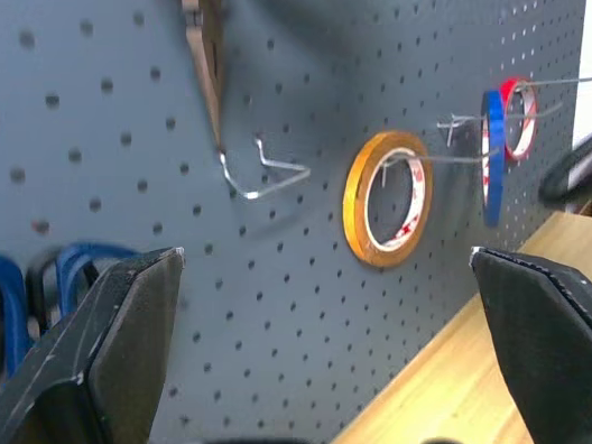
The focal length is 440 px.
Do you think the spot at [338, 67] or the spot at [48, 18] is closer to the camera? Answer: The spot at [48, 18].
